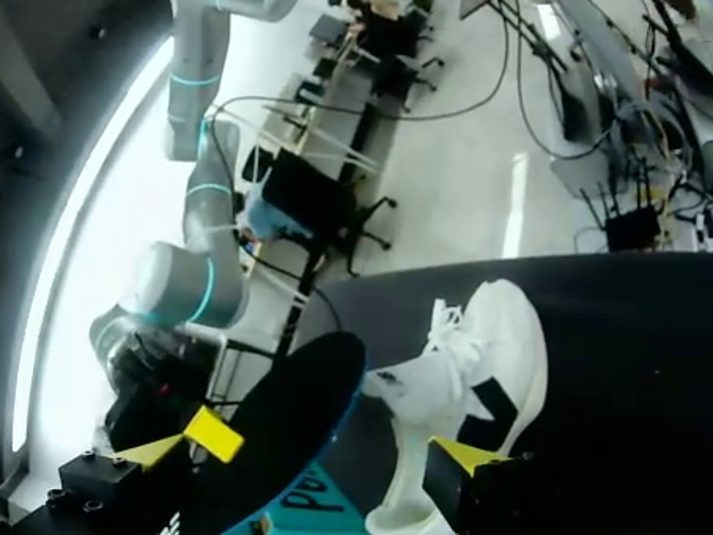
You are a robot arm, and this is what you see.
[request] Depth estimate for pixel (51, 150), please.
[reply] around 197 cm
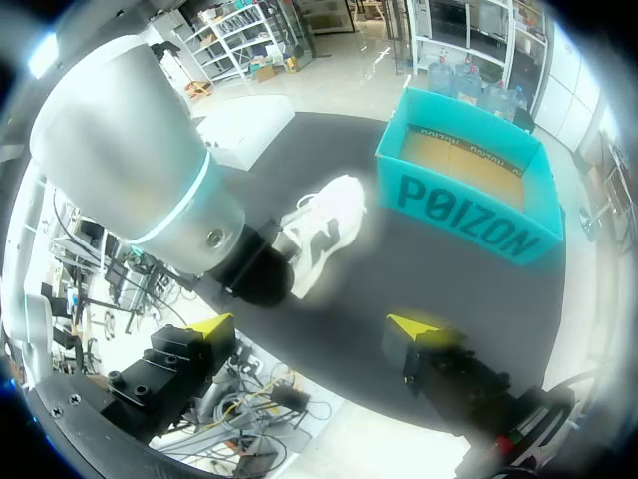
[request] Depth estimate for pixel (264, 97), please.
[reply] around 63 cm
